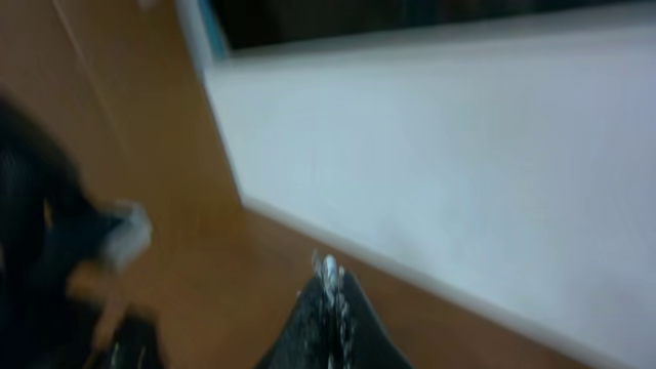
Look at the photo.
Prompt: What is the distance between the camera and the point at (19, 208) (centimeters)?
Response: 13.6 centimeters.

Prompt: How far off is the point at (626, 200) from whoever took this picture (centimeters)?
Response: 31.1 centimeters.

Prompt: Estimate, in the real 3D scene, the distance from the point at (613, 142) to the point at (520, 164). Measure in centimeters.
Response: 8.3 centimeters.

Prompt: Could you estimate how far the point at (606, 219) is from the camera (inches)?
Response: 13.0 inches.

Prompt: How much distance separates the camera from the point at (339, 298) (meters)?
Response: 0.076 meters.

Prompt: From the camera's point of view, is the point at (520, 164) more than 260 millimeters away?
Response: Yes.

